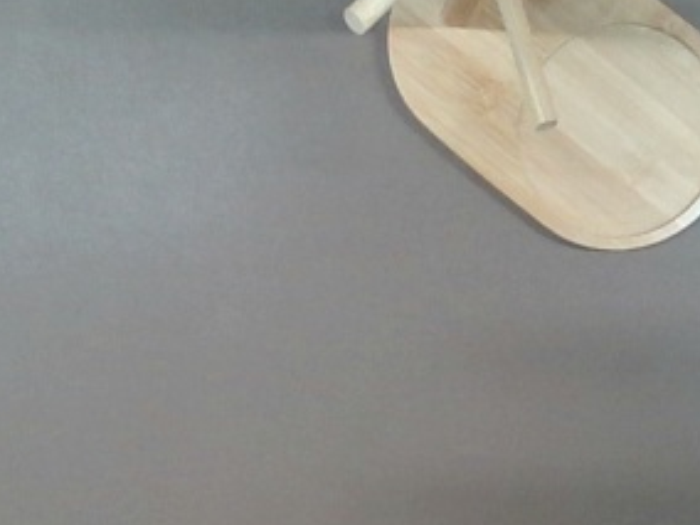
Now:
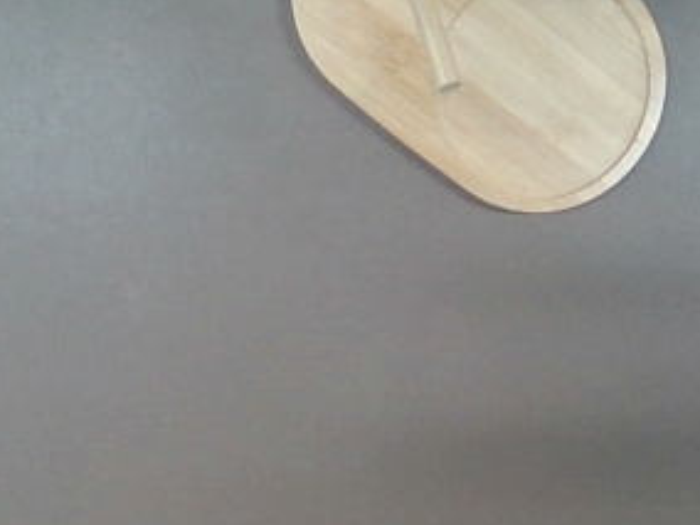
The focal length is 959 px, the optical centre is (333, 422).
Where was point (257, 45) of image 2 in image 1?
[353, 86]
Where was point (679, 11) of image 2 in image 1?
out of view
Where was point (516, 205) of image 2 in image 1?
[592, 242]
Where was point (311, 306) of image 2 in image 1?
[393, 332]
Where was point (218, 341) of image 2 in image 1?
[302, 362]
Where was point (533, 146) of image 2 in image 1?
[610, 187]
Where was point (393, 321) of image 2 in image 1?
[470, 349]
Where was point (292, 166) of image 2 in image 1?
[380, 199]
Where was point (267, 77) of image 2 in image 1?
[361, 116]
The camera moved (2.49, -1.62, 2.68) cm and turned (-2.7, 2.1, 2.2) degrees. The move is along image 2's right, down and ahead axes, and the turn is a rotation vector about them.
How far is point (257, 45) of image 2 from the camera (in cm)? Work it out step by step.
Match in image 1: (353, 86)
Lens distortion: small
With the camera's turn undone = (353, 86) rotated by (2.7, -2.1, -2.2) degrees = (304, 34)
Disparity in x = 304 - 257 = 47 px
Pixels from centre = 304 - 333 = -29 px
Depth = (focal length · move right - pixels from centre · move ahead) / disparity = (959 · 2.49 - (-29) · 2.68) / 47 = (2387.91 - (-77.72)) / 47 = 2465.63 / 47 = 52.5 cm
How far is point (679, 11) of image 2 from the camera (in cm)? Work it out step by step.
Match in image 1: out of view, so can't triangulate
Estimated depth ≈ 52.3 cm
